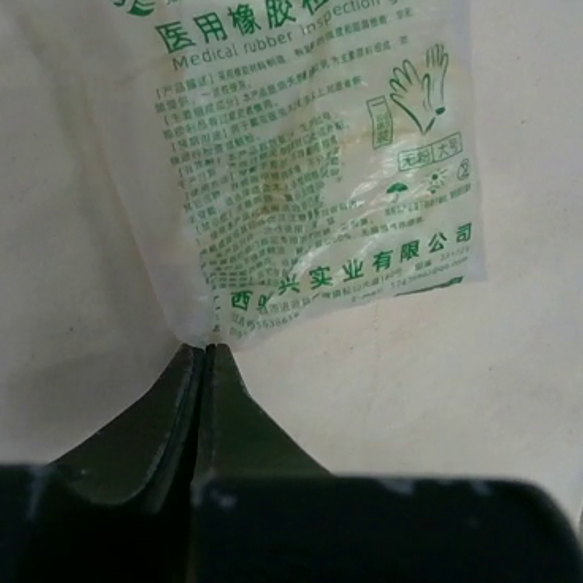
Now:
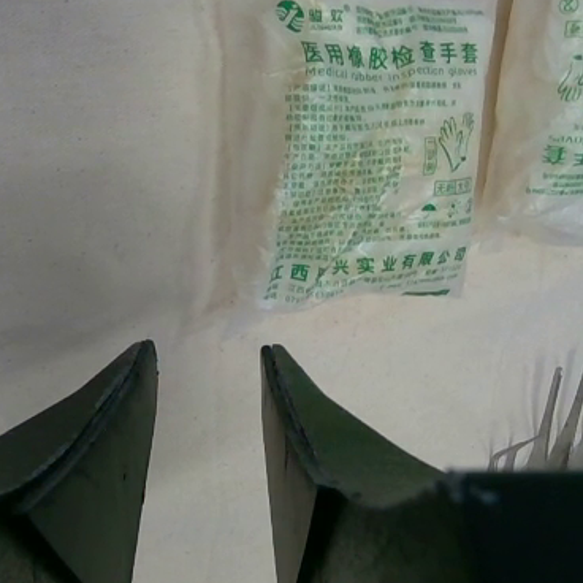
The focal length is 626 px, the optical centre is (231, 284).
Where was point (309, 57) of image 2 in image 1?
[173, 45]
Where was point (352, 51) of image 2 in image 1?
[237, 13]
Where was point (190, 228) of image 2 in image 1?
[102, 286]
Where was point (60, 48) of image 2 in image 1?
out of view
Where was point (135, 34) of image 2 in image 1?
out of view
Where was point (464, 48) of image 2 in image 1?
out of view
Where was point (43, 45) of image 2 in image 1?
out of view
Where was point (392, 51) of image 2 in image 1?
out of view
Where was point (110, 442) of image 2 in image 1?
on the gripper
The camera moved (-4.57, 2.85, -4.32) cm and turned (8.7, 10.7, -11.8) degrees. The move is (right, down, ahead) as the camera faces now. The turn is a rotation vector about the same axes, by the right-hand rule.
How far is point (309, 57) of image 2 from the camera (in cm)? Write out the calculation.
In image 1: (173, 45)
Lens distortion: small
Without the rotation = (173, 45) rotated by (-8.7, -10.7, 11.8) degrees = (98, 125)
Shift in x = 98 - 309 = -211 px
Pixels from centre = 98 - 231 = -133 px
Depth = (focal length * move right - pixels from centre * move ahead) / shift = (626 * (-4.57) - (-133) * (-4.32)) / (-211) = (-2860.82 - 574.56) / (-211) = -3435.38 / (-211) = 16.3 cm
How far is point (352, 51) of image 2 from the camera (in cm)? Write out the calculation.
In image 1: (237, 13)
Lens distortion: small
Without the rotation = (237, 13) rotated by (-8.7, -10.7, 11.8) degrees = (166, 112)
Shift in x = 166 - 352 = -186 px
Pixels from centre = 166 - 231 = -65 px
Depth = (focal length * move right - pixels from centre * move ahead) / shift = (626 * (-4.57) - (-65) * (-4.32)) / (-186) = (-2860.82 - 280.8) / (-186) = -3141.62 / (-186) = 16.9 cm
